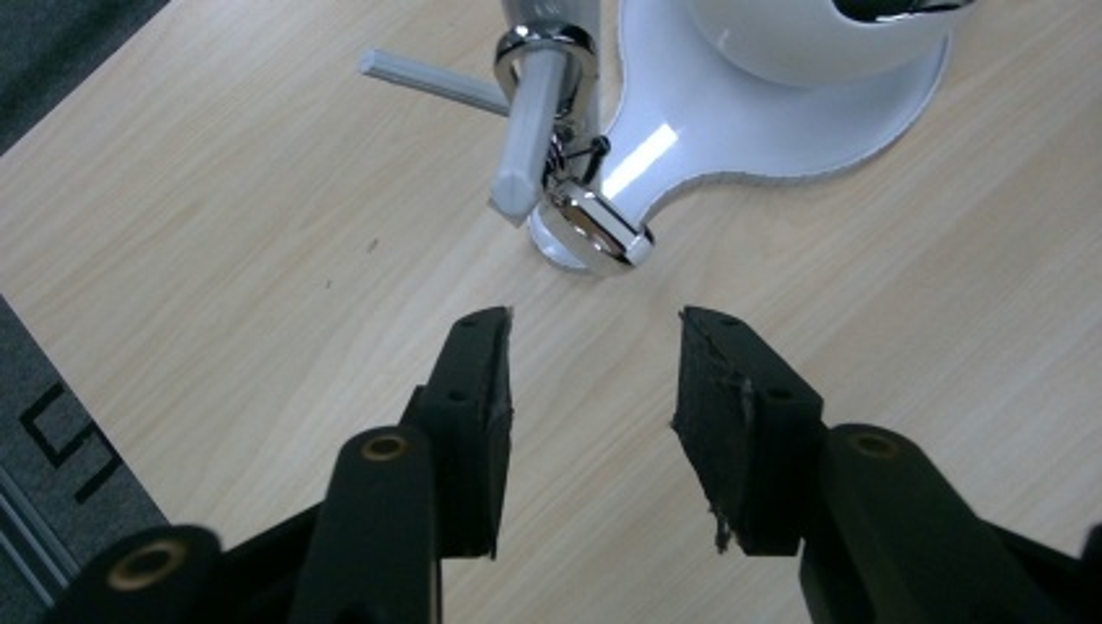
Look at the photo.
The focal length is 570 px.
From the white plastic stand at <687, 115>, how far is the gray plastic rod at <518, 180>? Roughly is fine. About 9 inches.
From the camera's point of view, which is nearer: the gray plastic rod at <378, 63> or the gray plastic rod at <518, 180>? The gray plastic rod at <518, 180>.
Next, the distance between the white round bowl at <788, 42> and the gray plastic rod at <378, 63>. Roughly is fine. About 7 inches.
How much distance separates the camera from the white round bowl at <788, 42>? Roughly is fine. About 9 inches.
